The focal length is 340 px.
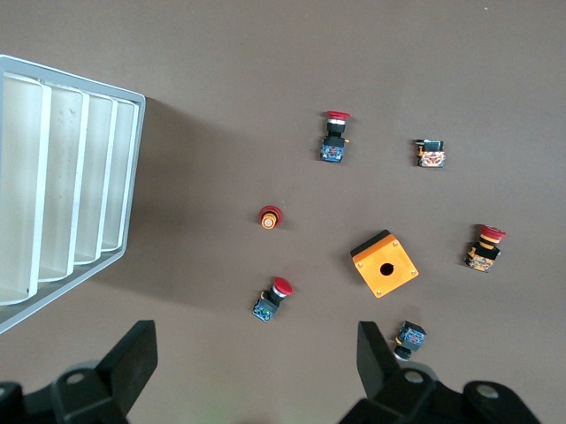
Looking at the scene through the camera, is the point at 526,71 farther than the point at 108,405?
Yes

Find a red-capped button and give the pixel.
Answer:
(272, 299)

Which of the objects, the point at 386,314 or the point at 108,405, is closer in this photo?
the point at 108,405

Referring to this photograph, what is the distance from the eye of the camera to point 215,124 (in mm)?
571

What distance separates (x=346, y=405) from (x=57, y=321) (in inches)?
23.40

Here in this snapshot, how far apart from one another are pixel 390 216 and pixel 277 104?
0.883ft

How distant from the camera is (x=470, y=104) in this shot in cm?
54.5

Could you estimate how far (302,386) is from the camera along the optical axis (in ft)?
2.210

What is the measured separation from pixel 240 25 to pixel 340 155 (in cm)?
25.9

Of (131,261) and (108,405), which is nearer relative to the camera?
(108,405)

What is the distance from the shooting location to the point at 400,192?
0.581 meters

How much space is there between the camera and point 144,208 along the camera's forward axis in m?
0.609

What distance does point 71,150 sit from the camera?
0.437 meters

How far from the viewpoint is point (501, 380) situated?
2.134 feet

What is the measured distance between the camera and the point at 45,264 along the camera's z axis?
0.464 m

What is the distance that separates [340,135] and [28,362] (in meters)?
0.760

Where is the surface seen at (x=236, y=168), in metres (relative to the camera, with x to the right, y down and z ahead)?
(-0.083, -0.082, 0.585)

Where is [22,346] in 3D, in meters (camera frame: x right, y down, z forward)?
(-0.530, 0.263, 0.685)
